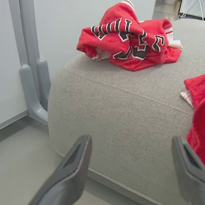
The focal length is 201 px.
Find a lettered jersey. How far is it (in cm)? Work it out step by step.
Pixel: (128, 41)
Edges: (98, 23), (176, 62)
Size in pixels = √((176 - 98)² + (62 - 23)²) = 87 px
Actual size ≈ 16.5 cm
Distance = focal length × actual size / size in pixels = 201 × 16.5 / 87 = 38.1 cm
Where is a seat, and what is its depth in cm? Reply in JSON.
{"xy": [129, 109], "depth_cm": 34.8}
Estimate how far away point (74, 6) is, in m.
0.664
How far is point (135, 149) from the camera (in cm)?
36.1
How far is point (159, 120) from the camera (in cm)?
33.2
